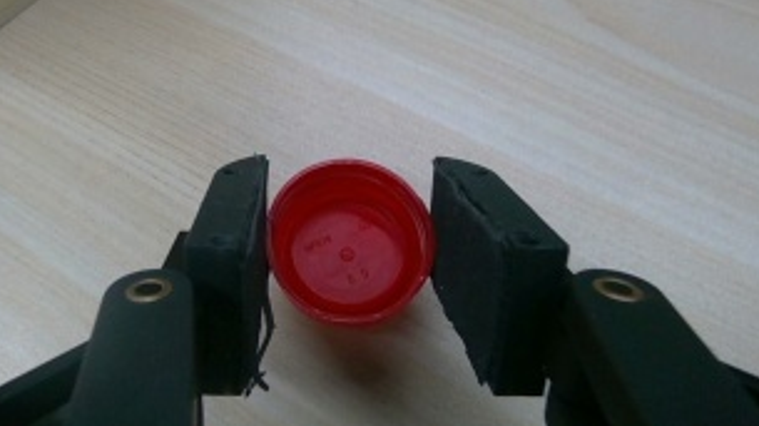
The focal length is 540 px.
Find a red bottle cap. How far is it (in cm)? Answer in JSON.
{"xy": [349, 232], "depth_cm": 9.5}
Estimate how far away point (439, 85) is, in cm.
14.6
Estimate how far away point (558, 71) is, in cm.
14.6
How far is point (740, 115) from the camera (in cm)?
13.6
